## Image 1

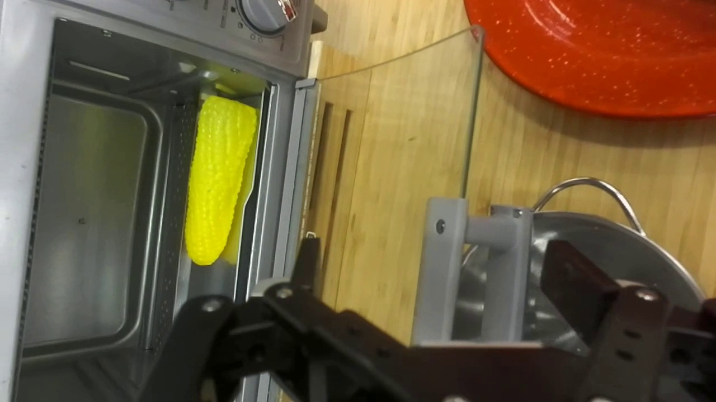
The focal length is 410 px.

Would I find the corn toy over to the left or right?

left

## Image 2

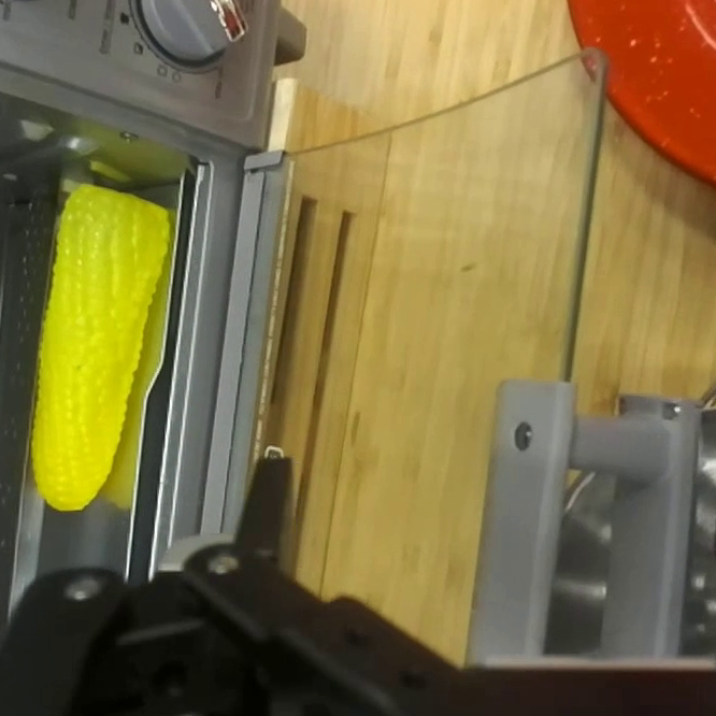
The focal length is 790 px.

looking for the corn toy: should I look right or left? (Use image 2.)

left

